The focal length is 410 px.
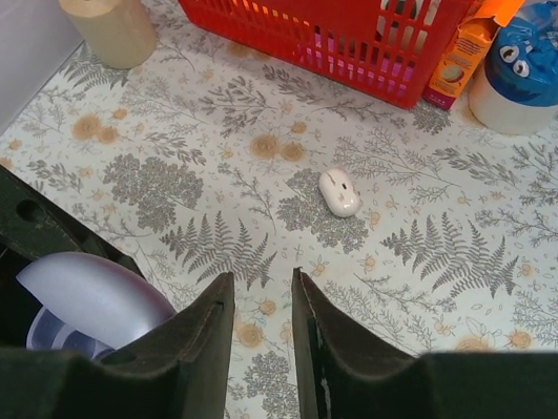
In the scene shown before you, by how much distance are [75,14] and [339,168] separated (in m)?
0.418

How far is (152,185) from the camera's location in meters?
0.577

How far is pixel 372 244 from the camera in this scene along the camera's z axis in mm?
514

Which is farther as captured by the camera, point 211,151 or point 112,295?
point 211,151

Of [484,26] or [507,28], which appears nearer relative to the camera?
[484,26]

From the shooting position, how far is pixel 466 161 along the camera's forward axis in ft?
1.773

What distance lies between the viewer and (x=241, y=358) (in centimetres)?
48.0

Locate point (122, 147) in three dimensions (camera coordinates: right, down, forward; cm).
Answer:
(-23.1, -9.1, 60.5)

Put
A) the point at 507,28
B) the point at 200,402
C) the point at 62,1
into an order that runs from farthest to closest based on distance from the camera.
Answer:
the point at 62,1 > the point at 507,28 > the point at 200,402

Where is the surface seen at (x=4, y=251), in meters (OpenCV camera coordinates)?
(-0.115, 0.018, 0.168)

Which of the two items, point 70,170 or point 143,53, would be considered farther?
point 143,53

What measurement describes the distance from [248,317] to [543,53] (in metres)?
0.442

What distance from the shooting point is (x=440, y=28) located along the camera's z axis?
0.415 metres

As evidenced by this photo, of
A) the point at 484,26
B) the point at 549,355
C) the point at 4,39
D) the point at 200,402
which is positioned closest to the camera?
the point at 549,355

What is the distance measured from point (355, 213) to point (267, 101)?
21.3 cm

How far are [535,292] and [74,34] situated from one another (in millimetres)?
804

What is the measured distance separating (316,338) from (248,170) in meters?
0.490

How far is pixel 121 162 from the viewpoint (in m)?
0.597

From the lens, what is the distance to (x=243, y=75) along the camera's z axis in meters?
0.628

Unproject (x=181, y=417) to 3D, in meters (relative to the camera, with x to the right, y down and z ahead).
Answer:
(-0.014, 0.031, 0.059)

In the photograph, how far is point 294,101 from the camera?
601 millimetres

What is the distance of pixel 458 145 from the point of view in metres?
0.549

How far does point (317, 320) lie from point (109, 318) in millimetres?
67
